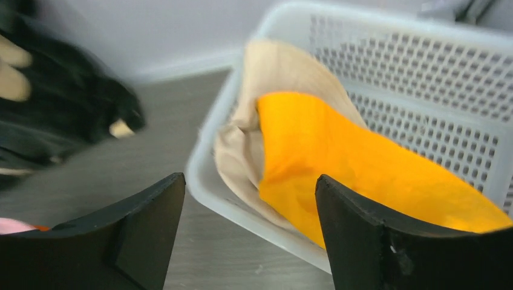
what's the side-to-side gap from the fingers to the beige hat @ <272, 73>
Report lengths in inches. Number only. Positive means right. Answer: 1.0
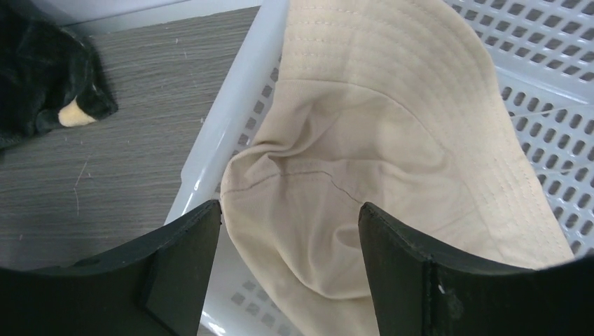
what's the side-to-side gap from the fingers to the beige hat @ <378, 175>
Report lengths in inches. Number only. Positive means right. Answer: 2.3
